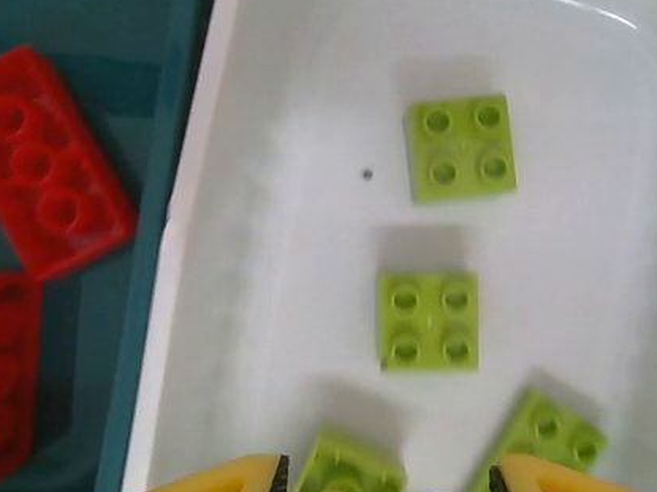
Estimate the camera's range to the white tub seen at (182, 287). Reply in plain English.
The depth of the white tub seen at (182, 287) is 15.7cm.
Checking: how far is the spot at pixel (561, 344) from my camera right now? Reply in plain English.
The range from the camera to the spot at pixel (561, 344) is 21.4cm.
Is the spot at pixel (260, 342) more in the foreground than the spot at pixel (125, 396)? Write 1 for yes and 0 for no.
0
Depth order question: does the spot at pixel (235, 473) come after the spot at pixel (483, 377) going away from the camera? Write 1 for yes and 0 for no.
0
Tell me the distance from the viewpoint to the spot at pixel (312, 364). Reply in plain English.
The depth of the spot at pixel (312, 364) is 21.4cm.
